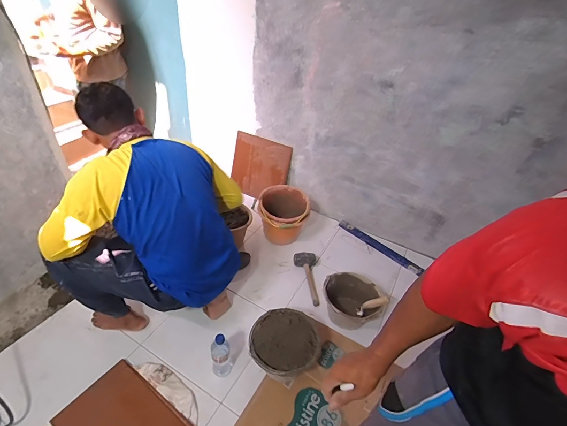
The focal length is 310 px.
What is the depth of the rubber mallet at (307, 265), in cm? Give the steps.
Edges: (311, 252), (313, 305)
Physical size ≈ 26.1 cm
Apparent size = √((313 - 311)² + (305 - 252)²) = 53 px
Distance from the camera = focal length × physical size / apparent size = 310 × 26.1 / 53 = 152.7 cm
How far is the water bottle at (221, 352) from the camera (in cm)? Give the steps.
Edges: (218, 333), (224, 377)
Physical size ≈ 15.6 cm
Apparent size = √((224 - 218)² + (377 - 333)²) = 44 px
Distance from the camera = focal length × physical size / apparent size = 310 × 15.6 / 44 = 109.9 cm
